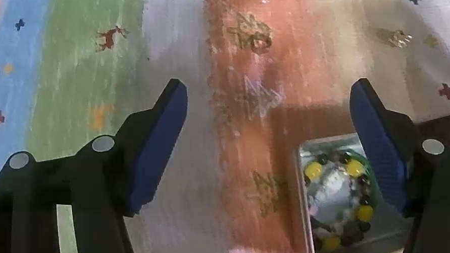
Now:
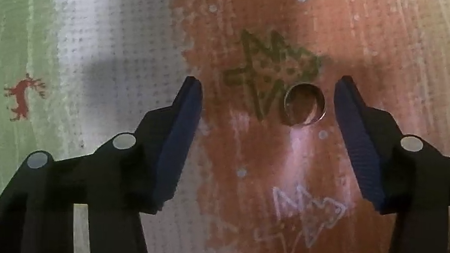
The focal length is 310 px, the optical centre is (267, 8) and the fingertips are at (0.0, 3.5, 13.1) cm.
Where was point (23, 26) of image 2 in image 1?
[115, 3]
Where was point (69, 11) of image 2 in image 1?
out of view
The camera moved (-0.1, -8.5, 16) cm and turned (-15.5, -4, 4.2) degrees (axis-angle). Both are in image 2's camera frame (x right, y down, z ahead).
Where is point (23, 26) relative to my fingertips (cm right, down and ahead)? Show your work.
Same point in image 1: (115, 3)
Lens distortion: too large to triangulate
Depth by eye ≈ 13.5 cm
Right of the camera ≈ -13.9 cm
Down from the camera ≈ 1.1 cm
From the fingertips = (right, down, depth) - fingertips = (-13.9, 1.1, 13.5) - (0.0, 3.5, 13.1) = (-13.9, -2.4, 0.4) cm
Is that point where the fingertips would close? no
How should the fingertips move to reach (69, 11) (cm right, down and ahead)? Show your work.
Same point in image 1: out of view, so can't triangulate
Depth by eye ≈ 13.6 cm
Right of the camera ≈ -10.2 cm
Down from the camera ≈ 0.2 cm
From the fingertips = (right, down, depth) - fingertips = (-10.2, 0.2, 13.6) - (0.0, 3.5, 13.1) = (-10.2, -3.3, 0.5) cm
Is that point where the fingertips would close? no
